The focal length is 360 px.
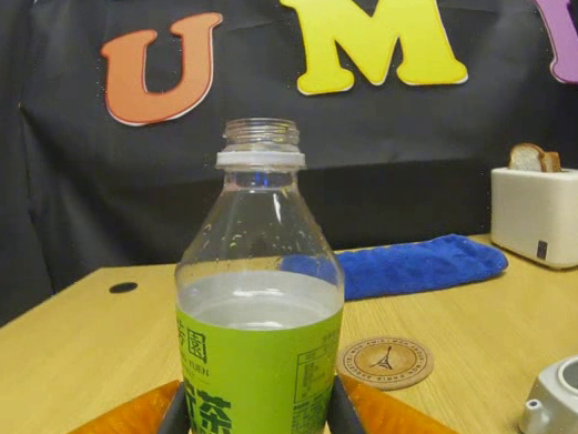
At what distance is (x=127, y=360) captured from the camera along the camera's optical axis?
29.7cm

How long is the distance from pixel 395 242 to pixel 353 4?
53.7cm

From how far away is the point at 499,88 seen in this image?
0.56m

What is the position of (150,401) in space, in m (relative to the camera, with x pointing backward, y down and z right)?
(-0.106, 0.077, -0.050)

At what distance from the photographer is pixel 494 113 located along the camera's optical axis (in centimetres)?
57.3

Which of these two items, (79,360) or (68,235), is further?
(68,235)

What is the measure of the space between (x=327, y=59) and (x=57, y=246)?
73.7 cm

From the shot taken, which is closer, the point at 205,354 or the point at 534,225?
the point at 205,354

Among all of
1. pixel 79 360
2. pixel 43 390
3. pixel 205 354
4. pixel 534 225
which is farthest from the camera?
pixel 534 225

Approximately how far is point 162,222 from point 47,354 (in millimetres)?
409

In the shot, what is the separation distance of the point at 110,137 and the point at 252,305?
0.71 m

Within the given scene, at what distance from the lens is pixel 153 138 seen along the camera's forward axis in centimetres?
65.5

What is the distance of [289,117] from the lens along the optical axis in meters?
0.62

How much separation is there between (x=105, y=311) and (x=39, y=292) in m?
0.41

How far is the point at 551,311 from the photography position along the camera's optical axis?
29.0 cm

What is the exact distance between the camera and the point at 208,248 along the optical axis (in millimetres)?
99

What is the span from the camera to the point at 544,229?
41.4 cm

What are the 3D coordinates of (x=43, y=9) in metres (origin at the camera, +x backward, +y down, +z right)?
(-0.662, -0.703, -0.670)

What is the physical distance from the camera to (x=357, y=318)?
0.37 m

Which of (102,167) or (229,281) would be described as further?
(102,167)

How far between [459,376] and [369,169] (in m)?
0.45

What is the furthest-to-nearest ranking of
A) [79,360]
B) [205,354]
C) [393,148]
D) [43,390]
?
[393,148]
[79,360]
[43,390]
[205,354]

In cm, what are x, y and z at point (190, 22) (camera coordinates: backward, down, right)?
(-64.0, -48.3, -19.9)
